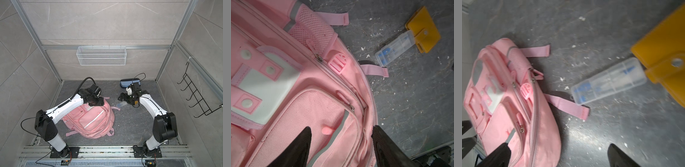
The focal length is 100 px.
The yellow snap-flap wallet seen at (673, 62): left or right of the hand?
1) left
2) right
-> 2
Tell me the distance from the camera to the yellow snap-flap wallet seen at (673, 62).
1) 5.3 inches
2) 11.5 inches
-> 1
Per the end effector's camera, does it need to go up or down to point at the yellow snap-flap wallet seen at (673, 62)?
1) down
2) up
-> 2
